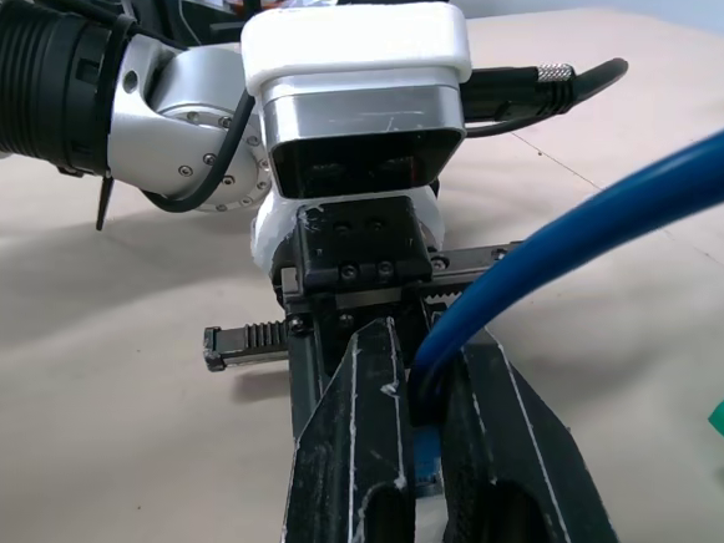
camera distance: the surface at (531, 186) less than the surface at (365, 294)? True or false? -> false
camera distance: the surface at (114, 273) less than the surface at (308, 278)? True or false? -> false
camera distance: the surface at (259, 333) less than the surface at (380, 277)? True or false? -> false
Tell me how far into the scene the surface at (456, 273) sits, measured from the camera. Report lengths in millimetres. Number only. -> 142
